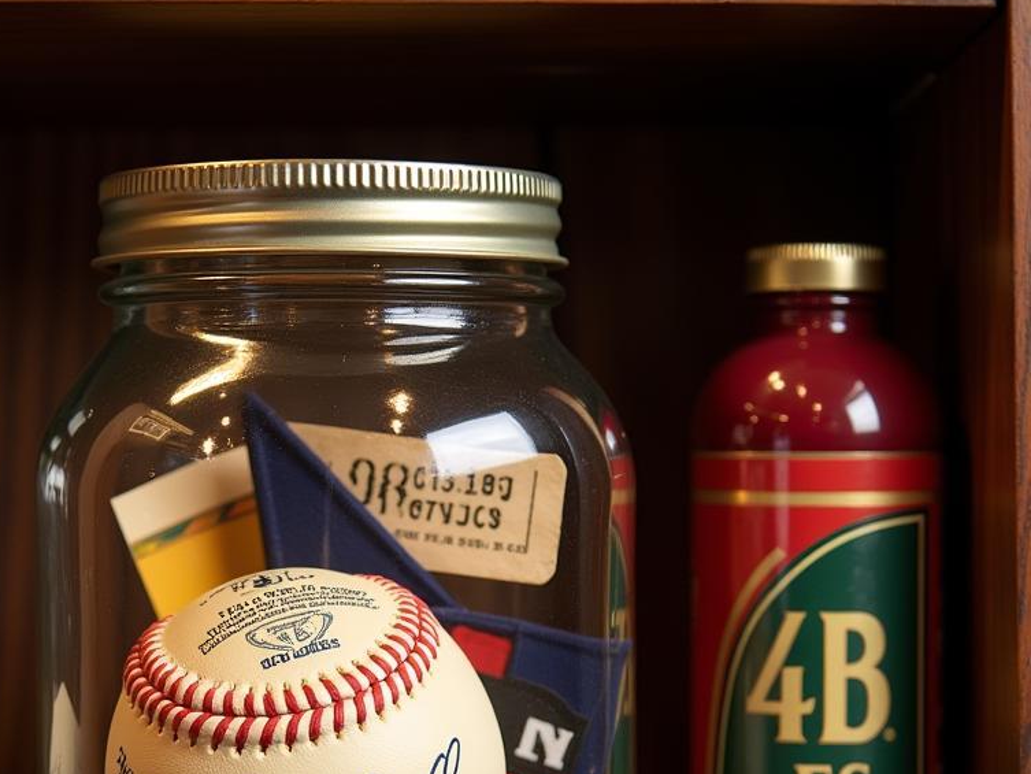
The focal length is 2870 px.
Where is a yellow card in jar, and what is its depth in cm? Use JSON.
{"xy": [192, 528], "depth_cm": 55.7}
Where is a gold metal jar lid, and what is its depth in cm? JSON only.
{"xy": [330, 213], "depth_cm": 52.2}
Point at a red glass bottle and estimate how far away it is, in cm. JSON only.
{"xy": [816, 722], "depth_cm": 57.6}
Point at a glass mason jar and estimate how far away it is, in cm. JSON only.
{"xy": [333, 707], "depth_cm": 50.2}
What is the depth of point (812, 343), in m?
0.580
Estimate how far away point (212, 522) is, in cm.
55.6
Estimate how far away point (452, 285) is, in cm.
54.5
